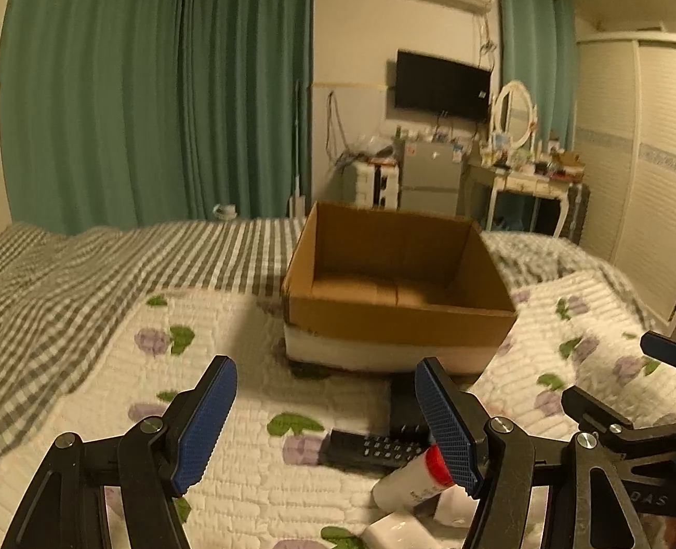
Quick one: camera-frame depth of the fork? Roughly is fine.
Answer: This photo doesn't show any fork.
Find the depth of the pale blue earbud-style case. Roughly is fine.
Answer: The camera can't see the pale blue earbud-style case from here.
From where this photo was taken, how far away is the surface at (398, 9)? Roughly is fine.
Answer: Approx. 1.7 m.
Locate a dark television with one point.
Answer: (443, 86)
